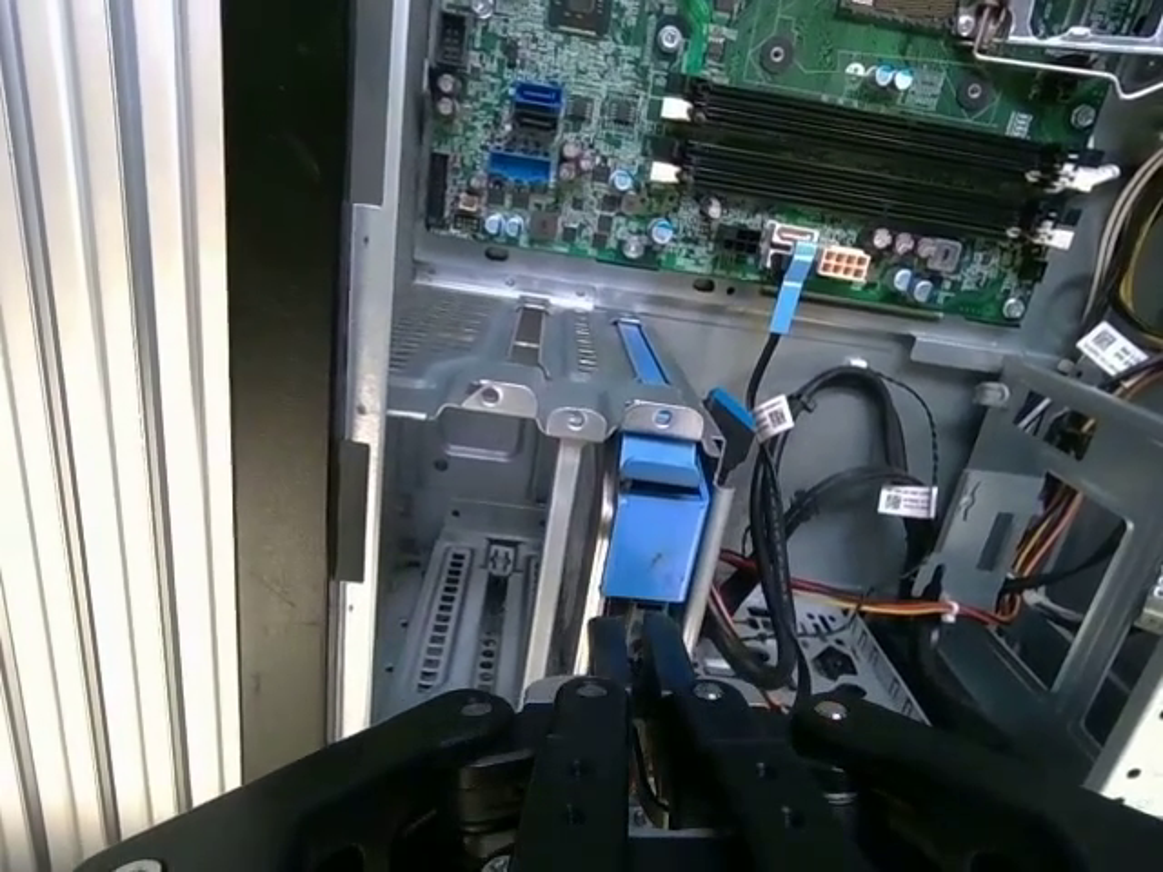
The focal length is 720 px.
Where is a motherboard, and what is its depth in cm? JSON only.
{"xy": [696, 137], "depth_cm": 25.9}
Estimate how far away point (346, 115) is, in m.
0.117
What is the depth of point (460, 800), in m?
0.102
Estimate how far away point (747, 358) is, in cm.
31.5
